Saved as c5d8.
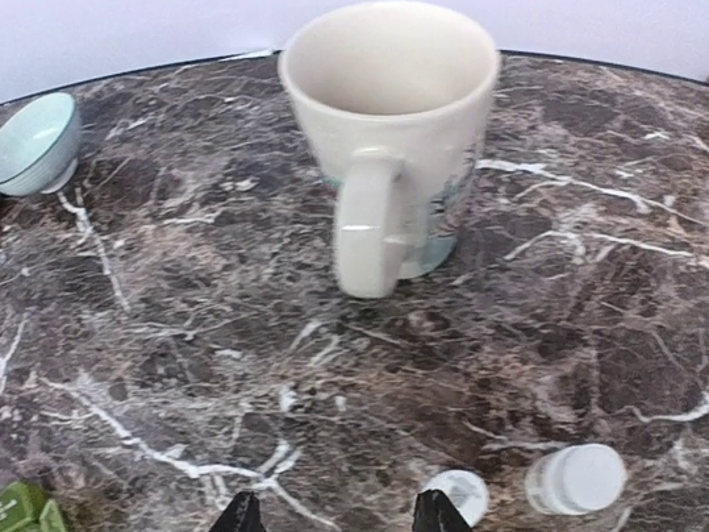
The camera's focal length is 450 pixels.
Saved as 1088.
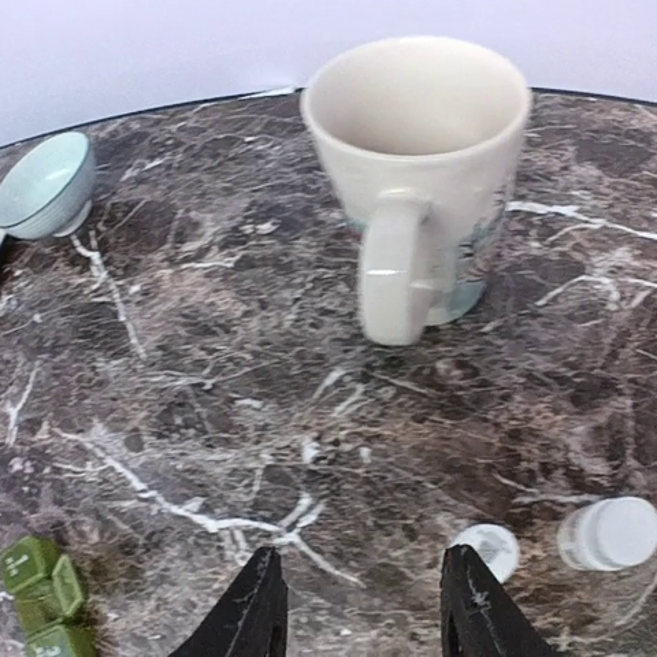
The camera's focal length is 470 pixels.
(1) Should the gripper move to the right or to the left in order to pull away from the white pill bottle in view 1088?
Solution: Left
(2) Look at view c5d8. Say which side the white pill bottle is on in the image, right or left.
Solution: Right
